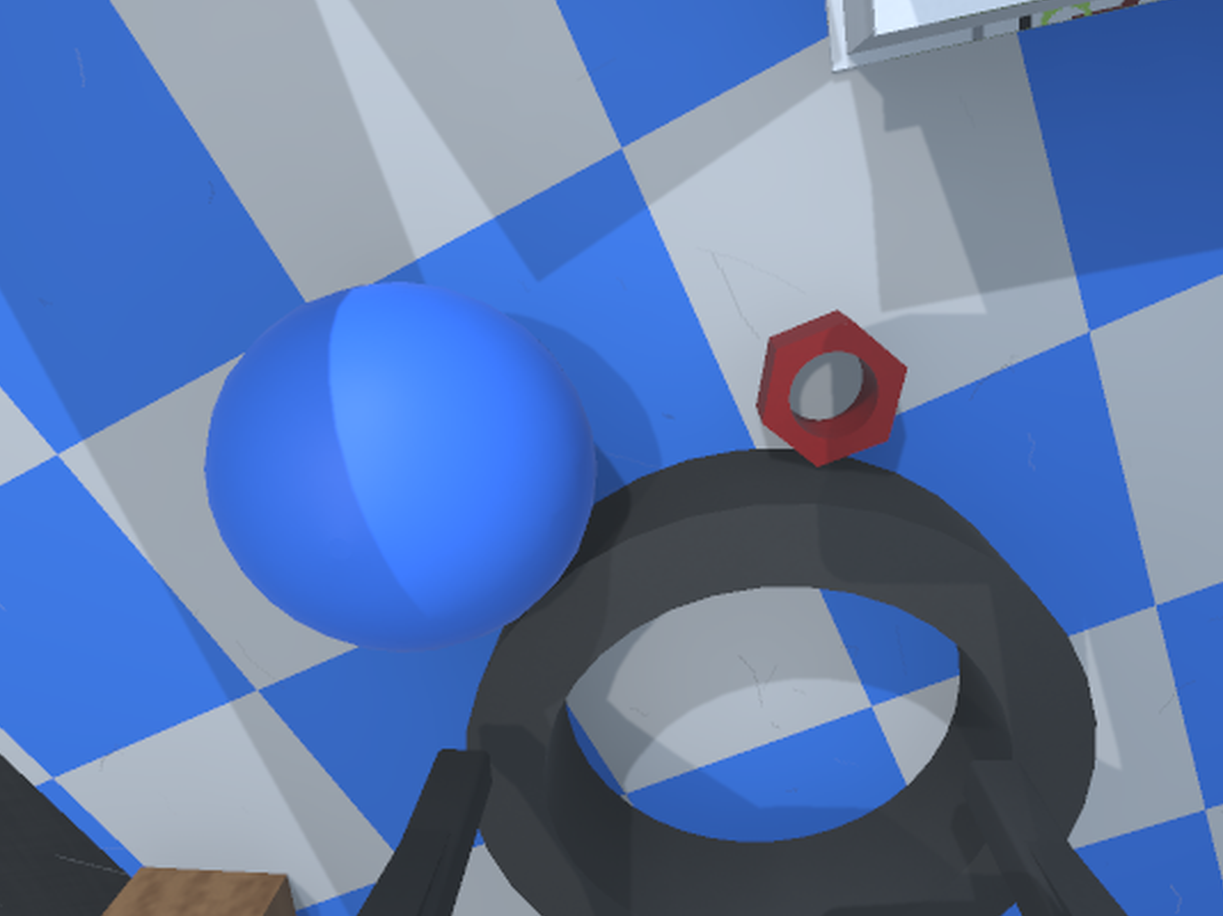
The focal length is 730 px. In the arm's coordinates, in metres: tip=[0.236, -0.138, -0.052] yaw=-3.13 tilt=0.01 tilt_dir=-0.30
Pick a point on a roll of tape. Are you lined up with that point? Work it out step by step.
Roll of tape: pixel (814, 882)
Spot straight below the gripper: (717, 643)
Gap right in the picture ≈ 0.021 m
Gap up in the picture ≈ -0.048 m
Picture right, in the arm's axes = (cos(yaw), sin(yaw)) = (cos(-3.13), sin(-3.13)) = (-1.000, -0.012)
Picture up, in the arm's axes = (-sin(yaw), cos(yaw)) = (0.012, -1.000)
Move = gap right · picture right + gap up · picture up = 0.021 · (-1.000, -0.012) + (-0.048) · (0.012, -1.000) = (-0.022, 0.048) m
New position = tip + move = (0.236, -0.138) + (-0.022, 0.048) = (0.214, -0.090) m
Length of the move = √((-0.022)² + 0.048²) = 0.053 m
Lined up (within 0.02 m)? 0.053 ≥ 0.02, so no
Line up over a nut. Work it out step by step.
Nut: pixel (846, 424)
Spot straight below the gripper: (717, 643)
Gap right in the picture ≈ 0.018 m
Gap up in the picture ≈ 0.044 m
Picture right, in the arm's axes = (cos(yaw), sin(yaw)) = (cos(-3.13), sin(-3.13)) = (-1.000, -0.012)
Picture up, in the arm's axes = (-sin(yaw), cos(yaw)) = (0.012, -1.000)
Move = gap right · picture right + gap up · picture up = 0.018 · (-1.000, -0.012) + 0.044 · (0.012, -1.000) = (-0.017, -0.044) m
New position = tip + move = (0.236, -0.138) + (-0.017, -0.044) = (0.219, -0.182) m
Length of the move = √((-0.017)² + (-0.044)²) = 0.047 m
Lined up before the move (within 0.02 m)? 0.047 ≥ 0.02, so no
